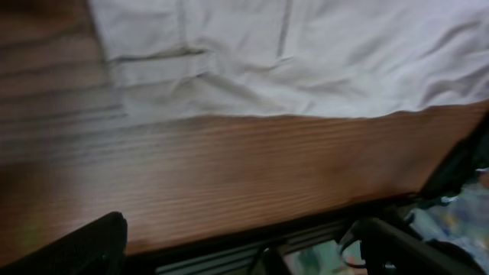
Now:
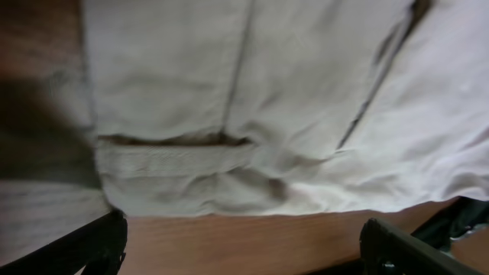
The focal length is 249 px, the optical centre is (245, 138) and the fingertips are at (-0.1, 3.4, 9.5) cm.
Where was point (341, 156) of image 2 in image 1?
[287, 64]
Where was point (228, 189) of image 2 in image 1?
[203, 92]
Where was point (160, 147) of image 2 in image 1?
[147, 60]
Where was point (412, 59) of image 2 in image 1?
out of view
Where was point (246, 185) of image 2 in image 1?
[216, 88]
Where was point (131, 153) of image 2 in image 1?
[131, 67]
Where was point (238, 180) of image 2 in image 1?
[208, 83]
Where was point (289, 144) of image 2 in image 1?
[236, 54]
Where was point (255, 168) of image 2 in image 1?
[220, 75]
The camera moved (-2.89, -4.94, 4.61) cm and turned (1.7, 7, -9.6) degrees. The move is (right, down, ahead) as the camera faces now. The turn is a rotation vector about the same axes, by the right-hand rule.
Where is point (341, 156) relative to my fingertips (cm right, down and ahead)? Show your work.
In image 1: (287, 64)
Lens distortion: small
With the camera's turn undone = (287, 64) rotated by (-1.7, -7, 9.6) degrees = (267, 78)
Parallax in y = 78 - 156 = -78 px
Pixels from centre = 78 - 138 = -60 px
Depth = (focal length * move down - pixels from centre * move ahead) / parallax = (249 * (-4.94) - (-60) * 4.61) / (-78) = (-1230.06 - (-276.6)) / (-78) = -953.46 / (-78) = 12.2 cm
Right of the camera = (x - centre x) * depth / focal length = (341 - 245) * 12.2 / 249 = 4.7 cm
Down from the camera = (y - centre y) * depth / focal length = (156 - 138) * 12.2 / 249 = 0.9 cm
From the fingertips = (right, down, depth) - fingertips = (4.7, 0.9, 12.2) - (-0.1, 3.4, 9.5) = (4.8, -2.5, 2.7) cm
Would closing now pinch that exact spot? no
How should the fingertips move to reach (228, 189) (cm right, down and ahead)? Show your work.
In image 1: (203, 92)
Lens distortion: small
With the camera's turn undone = (203, 92) rotated by (-1.7, -7, 9.6) degrees = (179, 89)
Parallax in y = 89 - 189 = -100 px
Pixels from centre = 89 - 138 = -49 px
Depth = (focal length * move down - pixels from centre * move ahead) / parallax = (249 * (-4.94) - (-49) * 4.61) / (-100) = (-1230.06 - (-225.89)) / (-100) = -1004.17 / (-100) = 10.0 cm
Right of the camera = (x - centre x) * depth / focal length = (228 - 245) * 10.0 / 249 = -0.7 cm
Down from the camera = (y - centre y) * depth / focal length = (189 - 138) * 10.0 / 249 = 2.0 cm
From the fingertips = (right, down, depth) - fingertips = (-0.7, 2.0, 10.0) - (-0.1, 3.4, 9.5) = (-0.6, -1.4, 0.5) cm
Would closing now pinch that exact spot? maybe
